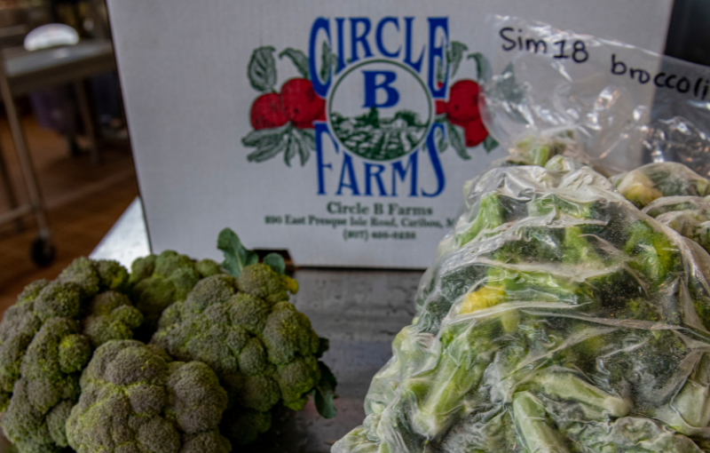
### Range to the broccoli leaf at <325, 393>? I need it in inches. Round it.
Roughly 25in.

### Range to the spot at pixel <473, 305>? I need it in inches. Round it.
Roughly 19in.

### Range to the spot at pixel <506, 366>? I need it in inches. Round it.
Roughly 19in.

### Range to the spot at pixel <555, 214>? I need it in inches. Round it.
Roughly 20in.

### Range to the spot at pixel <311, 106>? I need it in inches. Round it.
Roughly 30in.

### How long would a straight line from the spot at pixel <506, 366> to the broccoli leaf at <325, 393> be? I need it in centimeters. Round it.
The distance is about 20cm.

